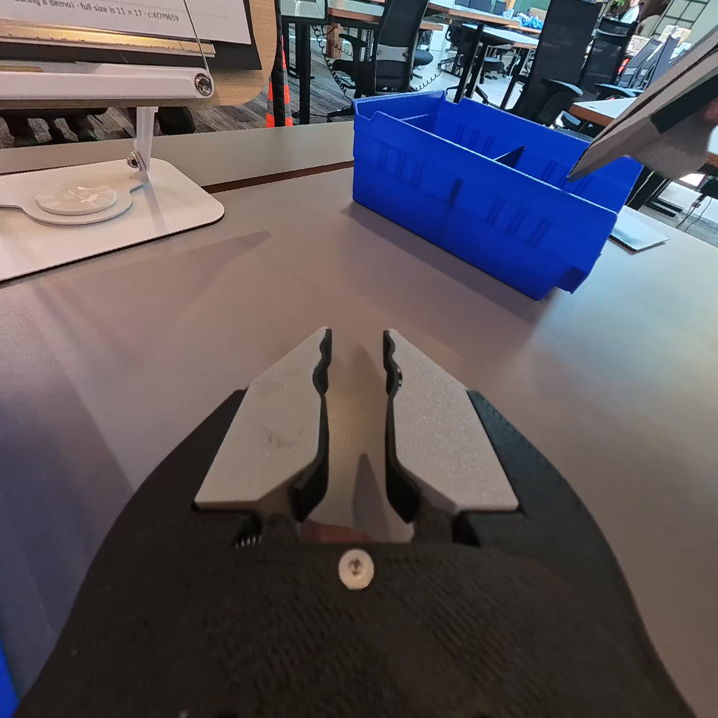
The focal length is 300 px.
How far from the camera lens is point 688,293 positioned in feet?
1.278

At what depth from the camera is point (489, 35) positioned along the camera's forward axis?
10.376 ft

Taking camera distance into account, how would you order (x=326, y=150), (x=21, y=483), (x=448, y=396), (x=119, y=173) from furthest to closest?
(x=326, y=150), (x=119, y=173), (x=21, y=483), (x=448, y=396)

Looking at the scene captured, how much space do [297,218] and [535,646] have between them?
38.3 centimetres

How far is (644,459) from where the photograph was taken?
8.75 inches

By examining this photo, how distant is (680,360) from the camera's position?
30.1cm

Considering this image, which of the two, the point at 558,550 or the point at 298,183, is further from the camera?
the point at 298,183

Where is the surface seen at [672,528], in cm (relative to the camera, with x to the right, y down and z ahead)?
(20.2, 10.9, 19.3)

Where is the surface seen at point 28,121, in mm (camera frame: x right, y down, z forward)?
(-1744, -1254, 1590)

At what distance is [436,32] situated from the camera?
4.451 metres

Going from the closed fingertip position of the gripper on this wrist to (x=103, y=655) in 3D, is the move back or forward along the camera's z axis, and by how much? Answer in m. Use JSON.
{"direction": "back", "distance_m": 0.111}

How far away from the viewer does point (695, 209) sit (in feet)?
9.184

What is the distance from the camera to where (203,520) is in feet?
0.198

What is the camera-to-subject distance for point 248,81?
0.244 meters

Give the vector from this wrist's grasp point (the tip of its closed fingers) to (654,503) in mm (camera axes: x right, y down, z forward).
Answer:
(198, 111, 49)

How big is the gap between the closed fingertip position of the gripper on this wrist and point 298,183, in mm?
349

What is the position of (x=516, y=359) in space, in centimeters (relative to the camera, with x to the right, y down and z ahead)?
(14.0, 0.0, 26.6)

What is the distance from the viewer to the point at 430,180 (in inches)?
12.44

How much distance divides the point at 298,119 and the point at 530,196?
319.8 cm

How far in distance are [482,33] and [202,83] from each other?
460.8 cm

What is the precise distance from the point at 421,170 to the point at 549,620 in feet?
1.185

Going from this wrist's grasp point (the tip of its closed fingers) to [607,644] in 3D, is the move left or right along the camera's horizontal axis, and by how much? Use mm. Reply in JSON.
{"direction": "right", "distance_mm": 37}

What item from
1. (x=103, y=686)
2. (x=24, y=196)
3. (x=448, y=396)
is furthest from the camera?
(x=24, y=196)

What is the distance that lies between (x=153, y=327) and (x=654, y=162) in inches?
15.46

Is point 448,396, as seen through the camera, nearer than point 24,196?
Yes

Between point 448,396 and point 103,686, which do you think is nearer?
point 103,686

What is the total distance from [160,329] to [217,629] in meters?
0.231
